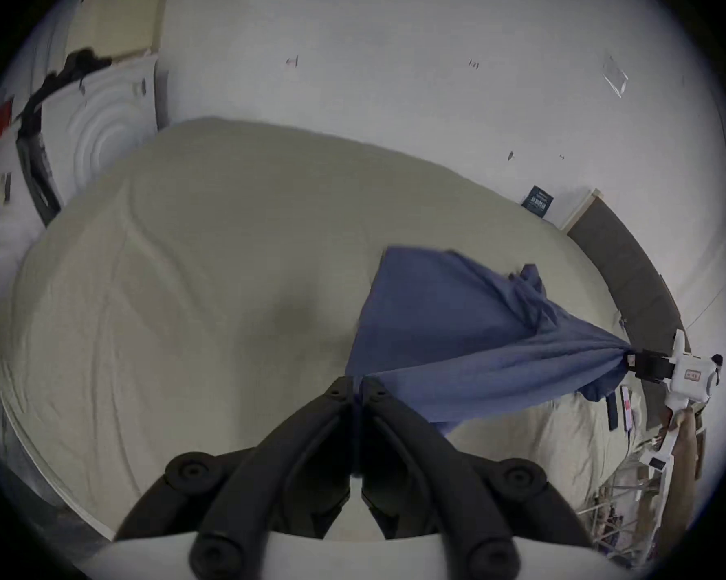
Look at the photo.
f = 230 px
| estimated depth of the point at 199,338 (cm) | 21.6 |
| estimated depth of the point at 453,188 (cm) | 71.2 |
| estimated depth of the point at 297,402 (cm) | 21.4 |
